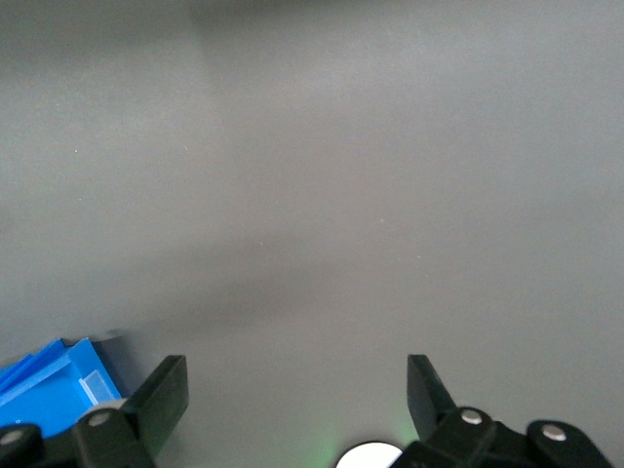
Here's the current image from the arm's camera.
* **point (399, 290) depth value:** 62.2 cm
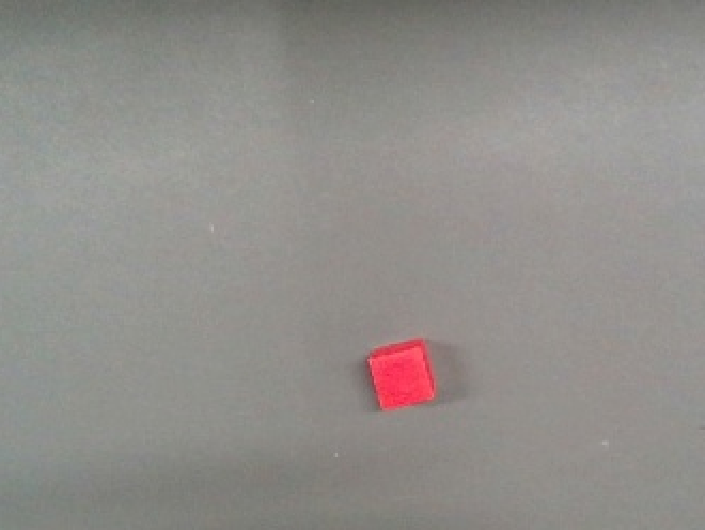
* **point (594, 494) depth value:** 56.4 cm
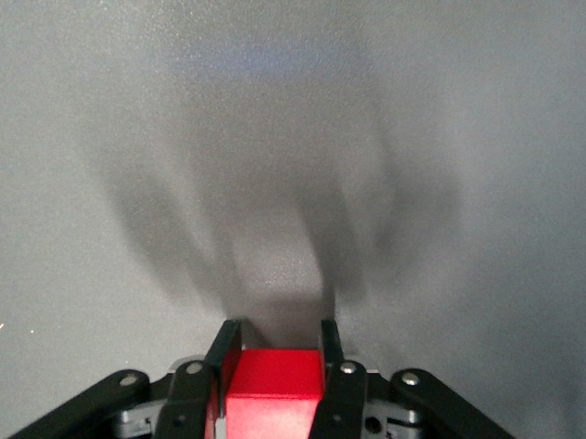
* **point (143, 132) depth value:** 13.5 cm
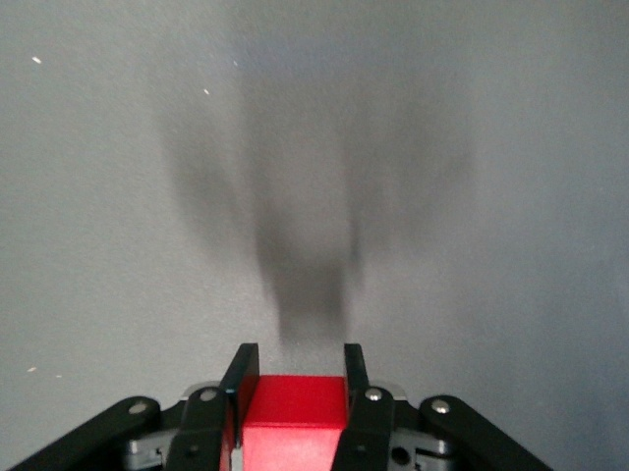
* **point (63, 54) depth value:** 16.2 cm
